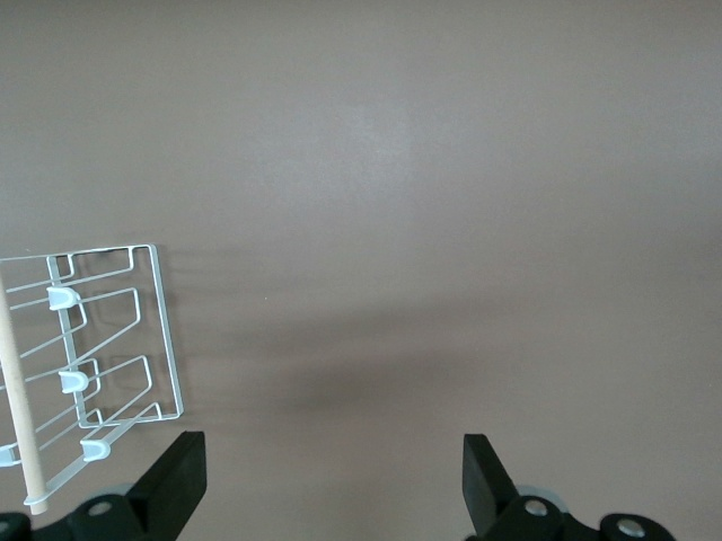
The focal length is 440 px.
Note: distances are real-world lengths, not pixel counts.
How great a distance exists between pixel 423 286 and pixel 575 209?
8.27 inches

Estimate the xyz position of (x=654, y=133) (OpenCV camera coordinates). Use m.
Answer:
(0.350, -0.171, 0.523)

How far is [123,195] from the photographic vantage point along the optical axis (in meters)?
0.534

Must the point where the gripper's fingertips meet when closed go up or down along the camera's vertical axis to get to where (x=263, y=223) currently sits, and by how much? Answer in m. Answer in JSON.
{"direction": "up", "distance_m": 0.126}

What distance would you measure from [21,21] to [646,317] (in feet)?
2.745

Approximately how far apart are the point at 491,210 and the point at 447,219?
0.180 feet

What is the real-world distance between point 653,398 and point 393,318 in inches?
14.18

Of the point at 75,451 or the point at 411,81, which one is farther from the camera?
the point at 75,451

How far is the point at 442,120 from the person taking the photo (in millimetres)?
521

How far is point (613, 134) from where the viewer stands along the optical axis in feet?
1.716

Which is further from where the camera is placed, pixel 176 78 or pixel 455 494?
pixel 455 494

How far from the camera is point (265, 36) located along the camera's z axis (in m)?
0.509

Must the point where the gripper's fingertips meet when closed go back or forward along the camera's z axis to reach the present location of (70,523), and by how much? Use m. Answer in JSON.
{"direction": "back", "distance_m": 0.065}

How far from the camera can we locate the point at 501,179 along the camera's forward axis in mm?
531

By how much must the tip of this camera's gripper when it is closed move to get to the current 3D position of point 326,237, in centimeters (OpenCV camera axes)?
(-3.6, -10.9, 37.6)

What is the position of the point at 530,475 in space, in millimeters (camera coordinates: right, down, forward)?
(223, 269, 583)

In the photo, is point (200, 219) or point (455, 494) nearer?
point (200, 219)

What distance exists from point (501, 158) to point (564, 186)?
86 millimetres

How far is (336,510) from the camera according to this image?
591 millimetres

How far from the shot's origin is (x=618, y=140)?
52.4 centimetres

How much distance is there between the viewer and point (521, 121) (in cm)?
52.1

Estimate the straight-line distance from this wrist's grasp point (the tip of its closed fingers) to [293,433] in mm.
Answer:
444

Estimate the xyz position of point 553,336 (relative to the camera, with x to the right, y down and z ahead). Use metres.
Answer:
(0.242, 0.078, 0.557)

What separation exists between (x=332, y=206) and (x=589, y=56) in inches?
13.84

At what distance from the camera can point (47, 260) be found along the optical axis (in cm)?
53.9
